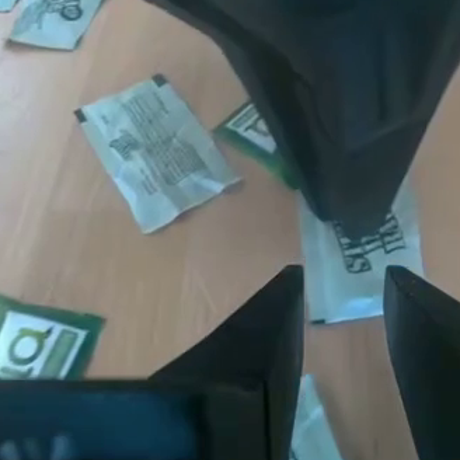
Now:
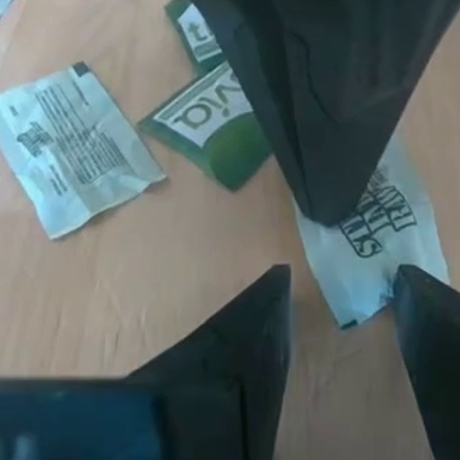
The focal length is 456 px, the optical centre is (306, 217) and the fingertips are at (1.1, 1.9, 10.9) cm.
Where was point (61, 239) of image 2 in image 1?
[153, 233]
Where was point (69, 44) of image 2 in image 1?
[146, 57]
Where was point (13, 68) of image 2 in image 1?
[100, 79]
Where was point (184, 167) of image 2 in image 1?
[256, 171]
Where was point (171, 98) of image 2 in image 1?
[241, 108]
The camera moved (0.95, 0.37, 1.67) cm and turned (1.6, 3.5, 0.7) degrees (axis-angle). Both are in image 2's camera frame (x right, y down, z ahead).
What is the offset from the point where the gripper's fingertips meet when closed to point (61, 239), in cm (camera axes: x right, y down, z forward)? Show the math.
Same point in image 1: (153, 233)
Lens distortion: small
Without the rotation = (153, 233) rotated by (-1.6, -3.5, -0.7) degrees = (121, 248)
Disparity in x = 121 - 61 = 60 px
Pixels from centre = 121 - 306 = -185 px
Depth = (focal length * move right - pixels from centre * move ahead) / disparity = (456 * 0.95 - (-185) * 1.67) / 60 = (433.2 - (-308.95)) / 60 = 742.15 / 60 = 12.4 cm
Right of the camera = (x - centre x) * depth / focal length = (61 - 306) * 12.4 / 456 = -6.7 cm
Down from the camera = (y - centre y) * depth / focal length = (239 - 217) * 12.4 / 456 = 0.6 cm
Offset = (right, down, depth) - fingertips = (-6.7, 0.6, 12.4) - (1.1, 1.9, 10.9) = (-7.8, -1.3, 1.5) cm
Would the fingertips close on that exact spot? no
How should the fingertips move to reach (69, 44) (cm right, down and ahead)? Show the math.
Same point in image 1: (146, 57)
Lens distortion: small
Without the rotation = (146, 57) rotated by (-1.6, -3.5, -0.7) degrees = (114, 70)
Disparity in x = 114 - 69 = 45 px
Pixels from centre = 114 - 306 = -192 px
Depth = (focal length * move right - pixels from centre * move ahead) / disparity = (456 * 0.95 - (-192) * 1.67) / 45 = (433.2 - (-320.64)) / 45 = 753.84 / 45 = 16.8 cm
Right of the camera = (x - centre x) * depth / focal length = (69 - 306) * 16.8 / 456 = -8.7 cm
Down from the camera = (y - centre y) * depth / focal length = (44 - 217) * 16.8 / 456 = -6.4 cm
Offset = (right, down, depth) - fingertips = (-8.7, -6.4, 16.8) - (1.1, 1.9, 10.9) = (-9.8, -8.3, 5.9) cm
Would the fingertips close on that exact spot? no
